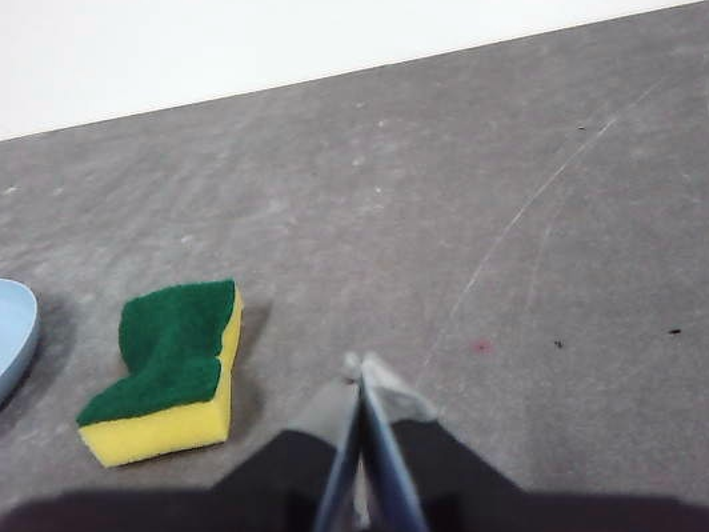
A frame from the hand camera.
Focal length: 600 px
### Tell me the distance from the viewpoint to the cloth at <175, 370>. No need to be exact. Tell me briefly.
Approximately 12 inches.

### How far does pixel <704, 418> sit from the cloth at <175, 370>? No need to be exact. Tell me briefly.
Approximately 9 inches.

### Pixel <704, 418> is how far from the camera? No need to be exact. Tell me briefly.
Roughly 10 inches.

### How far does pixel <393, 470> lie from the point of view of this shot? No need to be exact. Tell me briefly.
About 4 inches from the camera.

